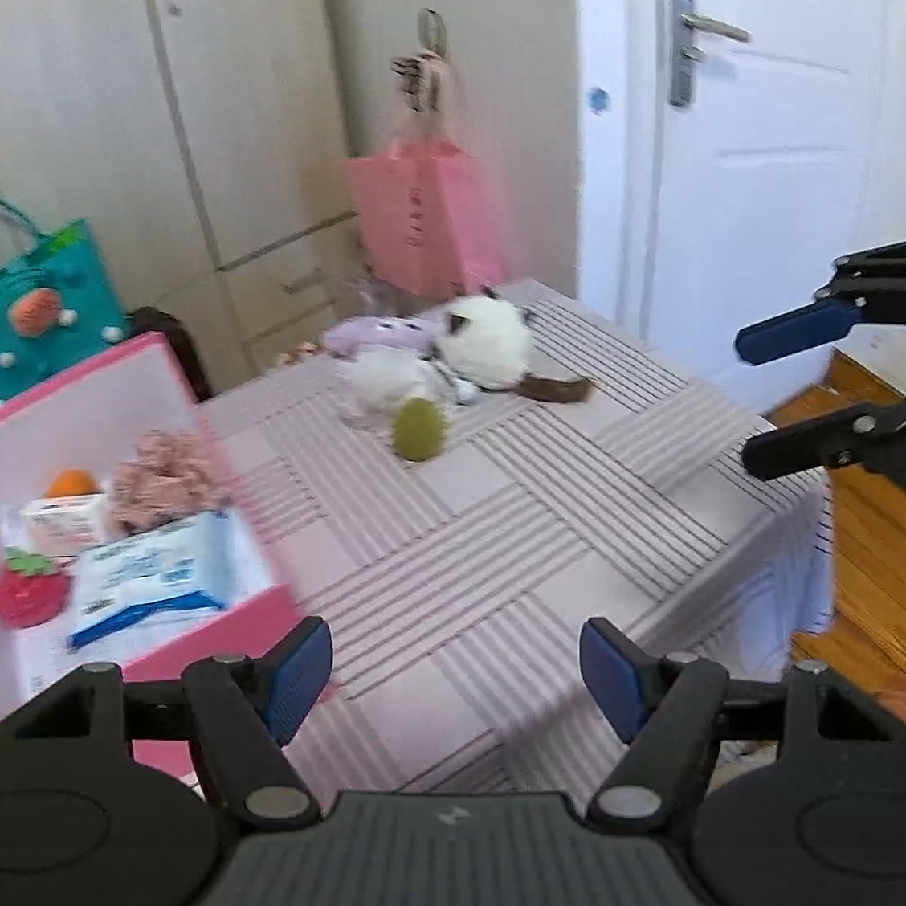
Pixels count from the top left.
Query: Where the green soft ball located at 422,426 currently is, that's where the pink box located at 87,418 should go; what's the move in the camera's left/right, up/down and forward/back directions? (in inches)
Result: Right by 10.5 inches; down by 0.4 inches; forward by 0.8 inches.
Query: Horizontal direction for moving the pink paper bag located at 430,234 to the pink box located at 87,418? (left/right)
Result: Left.
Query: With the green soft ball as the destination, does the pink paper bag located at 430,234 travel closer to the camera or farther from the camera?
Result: Closer.
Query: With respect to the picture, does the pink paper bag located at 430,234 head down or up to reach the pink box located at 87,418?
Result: Down.
